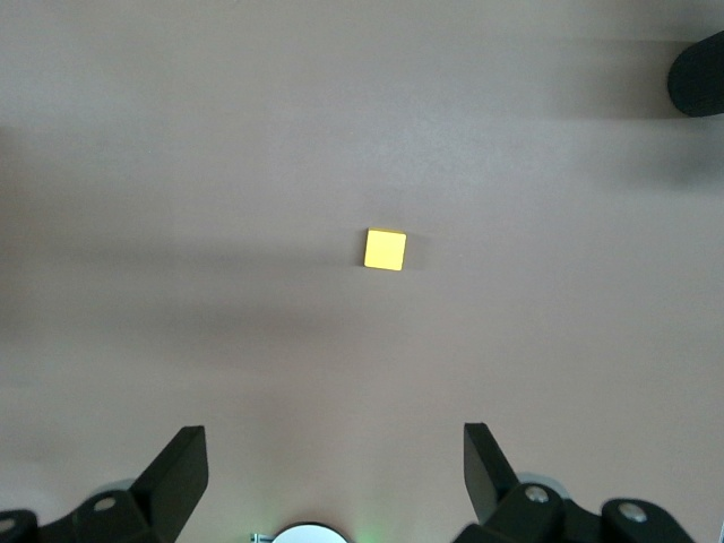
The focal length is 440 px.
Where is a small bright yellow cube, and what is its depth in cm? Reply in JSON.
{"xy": [386, 243], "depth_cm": 58.6}
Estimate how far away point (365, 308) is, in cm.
64.4
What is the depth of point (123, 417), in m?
0.682
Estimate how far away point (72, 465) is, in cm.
69.8
